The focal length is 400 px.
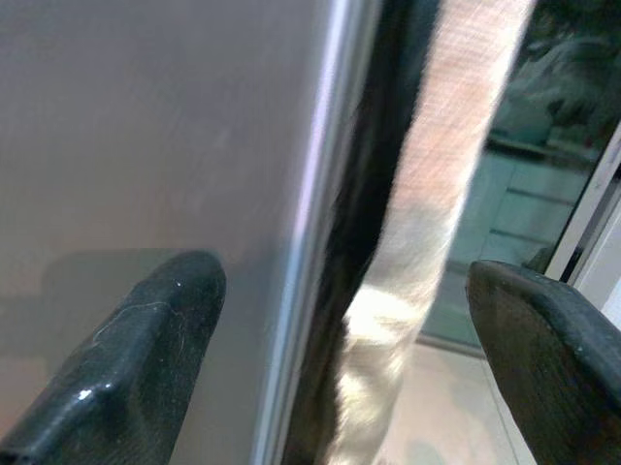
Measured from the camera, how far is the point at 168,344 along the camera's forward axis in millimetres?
67

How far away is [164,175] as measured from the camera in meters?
0.103

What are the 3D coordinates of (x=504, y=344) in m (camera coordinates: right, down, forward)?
(0.040, 0.023, 0.083)

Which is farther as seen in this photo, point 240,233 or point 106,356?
point 240,233

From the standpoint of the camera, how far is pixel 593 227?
1.159 m

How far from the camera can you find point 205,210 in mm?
108

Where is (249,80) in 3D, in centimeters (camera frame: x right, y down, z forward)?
(-1.5, -3.7, 9.5)

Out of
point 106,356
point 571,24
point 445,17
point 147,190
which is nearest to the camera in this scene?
point 106,356

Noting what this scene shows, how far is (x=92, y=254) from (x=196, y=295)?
5.2 centimetres

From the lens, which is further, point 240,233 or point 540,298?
point 240,233

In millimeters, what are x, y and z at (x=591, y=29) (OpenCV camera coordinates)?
(726, -537, 1017)

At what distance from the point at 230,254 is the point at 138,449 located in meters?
0.057

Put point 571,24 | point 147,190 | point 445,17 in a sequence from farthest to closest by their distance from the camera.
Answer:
point 571,24 > point 147,190 > point 445,17

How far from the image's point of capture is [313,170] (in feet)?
0.337

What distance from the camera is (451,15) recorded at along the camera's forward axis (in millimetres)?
82

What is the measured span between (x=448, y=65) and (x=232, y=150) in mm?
56

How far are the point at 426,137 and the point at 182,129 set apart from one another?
0.199 ft

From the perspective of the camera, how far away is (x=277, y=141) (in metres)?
0.101

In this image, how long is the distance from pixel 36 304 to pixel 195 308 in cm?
7.3

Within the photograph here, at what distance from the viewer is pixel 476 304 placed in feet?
0.321

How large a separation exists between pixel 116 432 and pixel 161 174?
0.214ft

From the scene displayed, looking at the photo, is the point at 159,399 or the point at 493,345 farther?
the point at 493,345

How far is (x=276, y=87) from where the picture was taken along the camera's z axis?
9.6cm
